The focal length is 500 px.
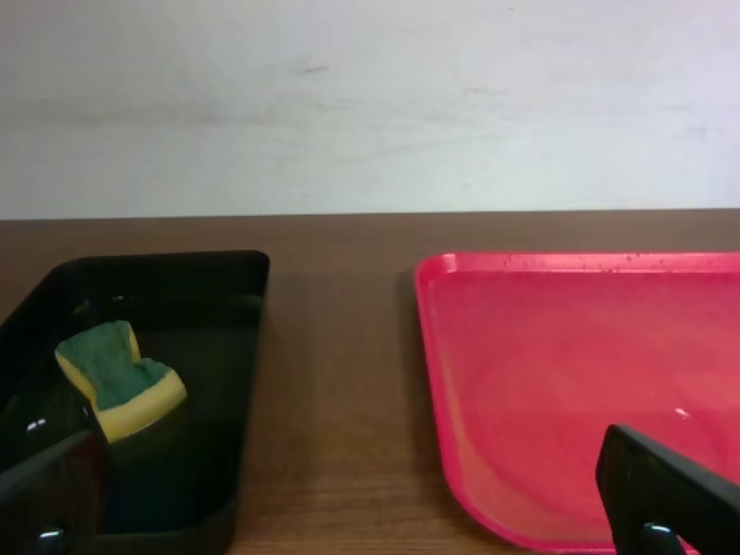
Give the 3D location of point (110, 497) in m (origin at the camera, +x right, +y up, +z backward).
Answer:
(-0.144, -0.121, -0.270)

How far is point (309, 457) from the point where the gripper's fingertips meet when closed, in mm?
219

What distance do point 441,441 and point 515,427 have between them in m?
0.05

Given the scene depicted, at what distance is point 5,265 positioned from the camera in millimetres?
502

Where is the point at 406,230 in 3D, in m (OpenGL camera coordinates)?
(0.041, 0.054, -0.575)

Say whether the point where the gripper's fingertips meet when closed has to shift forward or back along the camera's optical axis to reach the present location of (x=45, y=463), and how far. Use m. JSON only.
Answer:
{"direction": "back", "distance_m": 0.018}

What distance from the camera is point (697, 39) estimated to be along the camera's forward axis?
544 mm

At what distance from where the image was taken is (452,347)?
390 millimetres

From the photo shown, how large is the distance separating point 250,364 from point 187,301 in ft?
0.36

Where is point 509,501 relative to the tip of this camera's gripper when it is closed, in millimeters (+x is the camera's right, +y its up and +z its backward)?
(81, -90, -181)

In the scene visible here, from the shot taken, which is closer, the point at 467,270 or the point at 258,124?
the point at 467,270

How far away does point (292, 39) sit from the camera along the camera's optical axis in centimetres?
52.3

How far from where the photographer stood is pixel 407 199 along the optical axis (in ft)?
2.03

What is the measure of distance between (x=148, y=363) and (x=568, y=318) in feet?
1.09

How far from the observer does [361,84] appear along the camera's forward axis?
55.0 centimetres

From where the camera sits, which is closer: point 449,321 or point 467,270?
point 449,321

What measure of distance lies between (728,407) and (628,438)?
32.5 centimetres

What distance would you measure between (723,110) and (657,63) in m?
0.10

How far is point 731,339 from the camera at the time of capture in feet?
1.32

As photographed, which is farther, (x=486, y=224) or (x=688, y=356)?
(x=486, y=224)

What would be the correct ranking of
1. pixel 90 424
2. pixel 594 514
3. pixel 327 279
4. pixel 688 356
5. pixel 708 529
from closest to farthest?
pixel 708 529 < pixel 594 514 < pixel 90 424 < pixel 688 356 < pixel 327 279

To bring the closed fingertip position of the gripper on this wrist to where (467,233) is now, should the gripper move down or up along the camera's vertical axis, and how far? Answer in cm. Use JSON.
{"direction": "up", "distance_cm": 8.3}

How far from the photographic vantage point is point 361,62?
0.54 metres

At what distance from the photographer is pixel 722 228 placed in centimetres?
58.3

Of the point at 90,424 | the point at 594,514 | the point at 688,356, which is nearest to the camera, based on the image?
the point at 594,514

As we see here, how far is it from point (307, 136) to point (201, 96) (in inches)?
4.87

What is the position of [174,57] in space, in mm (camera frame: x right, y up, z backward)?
(-208, 234, -524)
